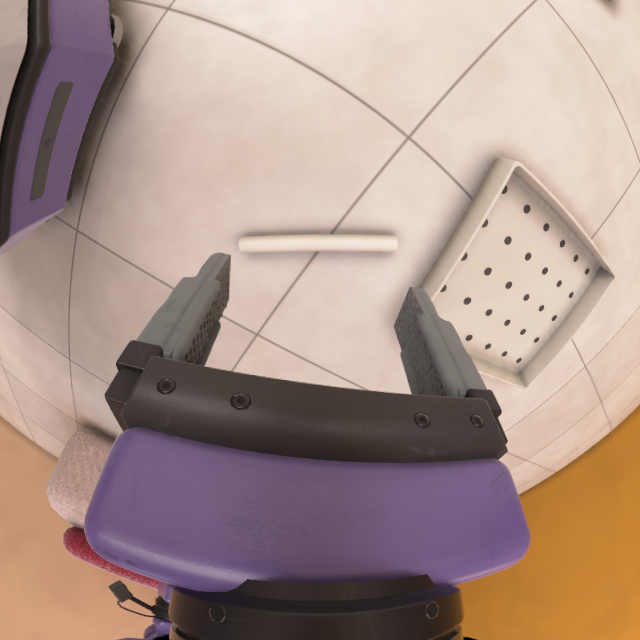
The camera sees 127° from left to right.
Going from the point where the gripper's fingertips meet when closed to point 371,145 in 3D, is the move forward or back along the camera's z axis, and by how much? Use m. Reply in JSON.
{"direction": "forward", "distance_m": 0.142}

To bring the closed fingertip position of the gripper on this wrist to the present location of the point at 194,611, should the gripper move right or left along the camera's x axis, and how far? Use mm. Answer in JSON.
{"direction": "left", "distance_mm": 19}

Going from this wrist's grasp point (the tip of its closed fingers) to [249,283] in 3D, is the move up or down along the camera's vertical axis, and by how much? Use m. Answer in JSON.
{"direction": "up", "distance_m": 0.037}

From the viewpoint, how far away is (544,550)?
777mm

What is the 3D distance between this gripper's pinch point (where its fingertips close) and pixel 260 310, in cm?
29.0

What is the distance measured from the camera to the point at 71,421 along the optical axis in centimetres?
68.2

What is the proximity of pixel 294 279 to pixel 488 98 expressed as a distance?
0.37 m

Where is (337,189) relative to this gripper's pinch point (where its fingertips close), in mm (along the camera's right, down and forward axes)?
(22, -144, 175)

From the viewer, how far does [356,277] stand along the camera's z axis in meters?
0.40

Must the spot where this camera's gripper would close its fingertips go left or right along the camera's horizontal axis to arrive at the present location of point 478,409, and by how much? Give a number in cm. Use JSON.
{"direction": "right", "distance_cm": 4.6}

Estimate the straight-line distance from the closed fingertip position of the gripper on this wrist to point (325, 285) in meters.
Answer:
0.25

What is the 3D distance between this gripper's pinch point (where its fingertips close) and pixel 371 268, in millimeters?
253

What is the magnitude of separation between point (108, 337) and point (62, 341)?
173mm

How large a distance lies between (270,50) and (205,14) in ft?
0.35

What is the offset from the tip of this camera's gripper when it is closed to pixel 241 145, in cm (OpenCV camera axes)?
(-9.3, -19.4, 14.0)

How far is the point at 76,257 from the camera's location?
1.194 ft

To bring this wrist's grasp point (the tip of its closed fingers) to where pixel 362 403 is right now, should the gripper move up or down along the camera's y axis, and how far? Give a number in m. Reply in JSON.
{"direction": "down", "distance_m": 0.035}

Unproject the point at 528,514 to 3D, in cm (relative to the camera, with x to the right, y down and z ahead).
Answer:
(109.2, 101.9, 98.4)

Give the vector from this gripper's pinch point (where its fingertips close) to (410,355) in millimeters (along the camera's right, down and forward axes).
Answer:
(45, 32, -17)

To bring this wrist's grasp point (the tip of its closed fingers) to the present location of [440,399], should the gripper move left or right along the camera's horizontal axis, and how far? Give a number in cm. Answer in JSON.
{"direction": "right", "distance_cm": 3.4}
